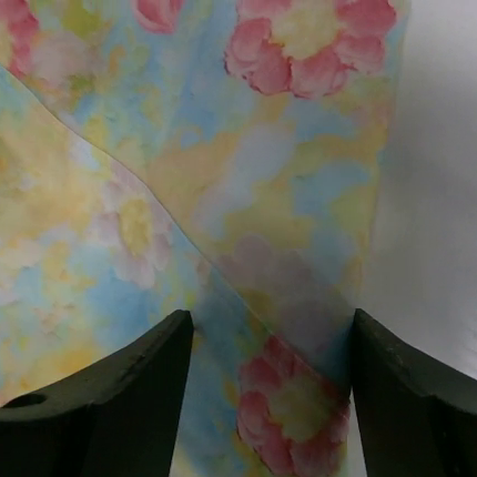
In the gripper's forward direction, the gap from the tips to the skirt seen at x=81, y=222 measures 4.9 centimeters.
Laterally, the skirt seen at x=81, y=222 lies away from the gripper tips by 8.0 centimeters to the left.
